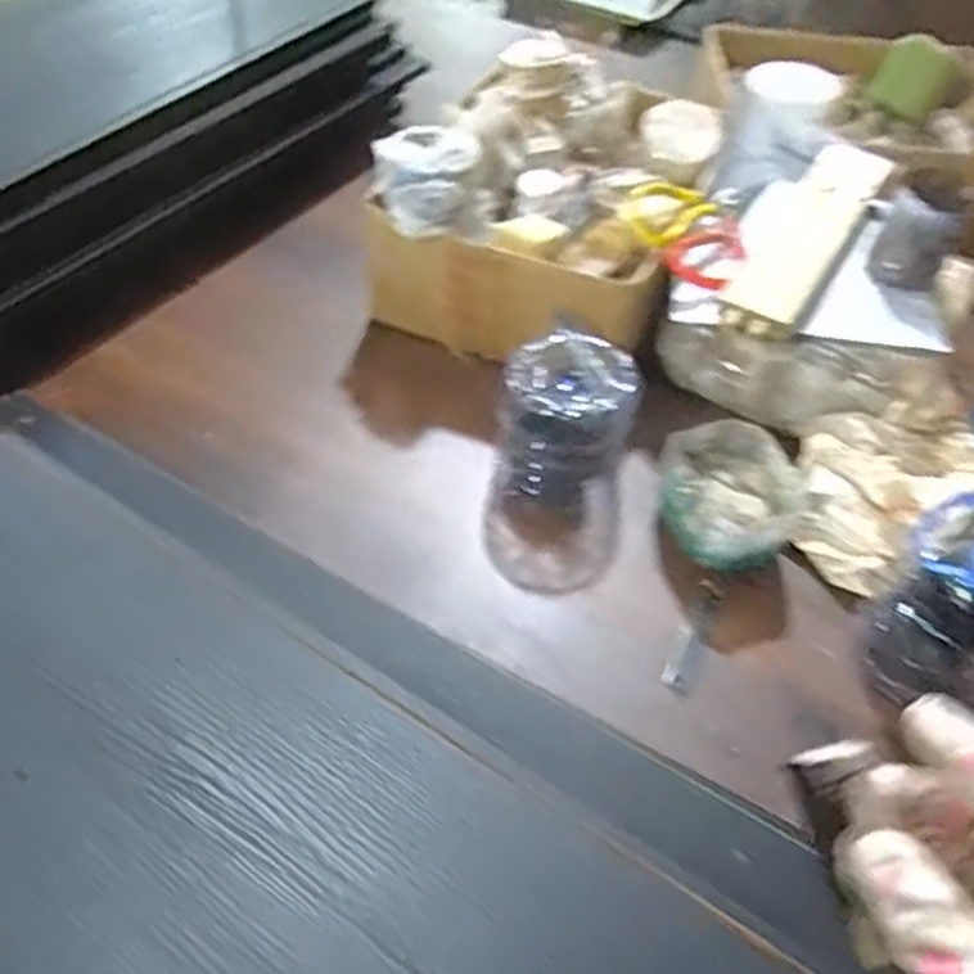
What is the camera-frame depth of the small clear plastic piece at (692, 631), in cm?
64.6
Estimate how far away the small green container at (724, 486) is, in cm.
68.3
